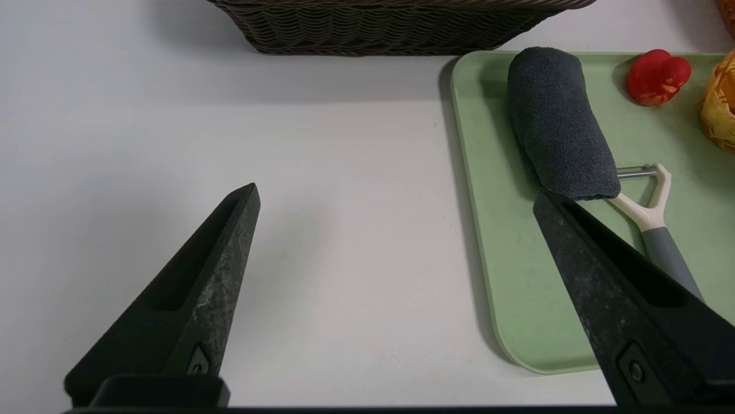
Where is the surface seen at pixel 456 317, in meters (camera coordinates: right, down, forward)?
(0.065, 0.078, 0.267)

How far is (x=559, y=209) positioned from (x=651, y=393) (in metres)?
0.051

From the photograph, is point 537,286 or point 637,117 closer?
point 537,286

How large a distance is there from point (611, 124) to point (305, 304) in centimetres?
31.3

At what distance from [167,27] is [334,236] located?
23.9cm

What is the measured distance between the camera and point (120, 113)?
0.956 feet

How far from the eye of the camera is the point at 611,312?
0.272 feet

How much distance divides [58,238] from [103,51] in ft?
0.530

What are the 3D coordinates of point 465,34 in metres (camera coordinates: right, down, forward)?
(0.082, -0.145, 0.306)

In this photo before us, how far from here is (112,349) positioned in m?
0.064

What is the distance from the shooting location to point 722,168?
333 millimetres

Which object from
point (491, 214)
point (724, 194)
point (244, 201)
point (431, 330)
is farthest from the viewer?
point (724, 194)

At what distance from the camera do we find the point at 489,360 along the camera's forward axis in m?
0.260

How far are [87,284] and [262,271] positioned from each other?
0.116 metres

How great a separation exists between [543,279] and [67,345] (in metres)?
0.333

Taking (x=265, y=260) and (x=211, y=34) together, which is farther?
(x=211, y=34)

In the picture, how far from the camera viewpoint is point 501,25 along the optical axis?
0.293 metres

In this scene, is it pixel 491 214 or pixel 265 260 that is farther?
pixel 491 214

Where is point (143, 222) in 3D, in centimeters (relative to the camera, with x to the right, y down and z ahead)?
(-16.2, 0.9, 26.6)

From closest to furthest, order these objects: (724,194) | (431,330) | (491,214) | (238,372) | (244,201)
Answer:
(244,201) < (238,372) < (431,330) < (491,214) < (724,194)

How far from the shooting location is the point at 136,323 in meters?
0.069

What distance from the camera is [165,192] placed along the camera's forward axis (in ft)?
0.900

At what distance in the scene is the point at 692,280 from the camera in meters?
0.274
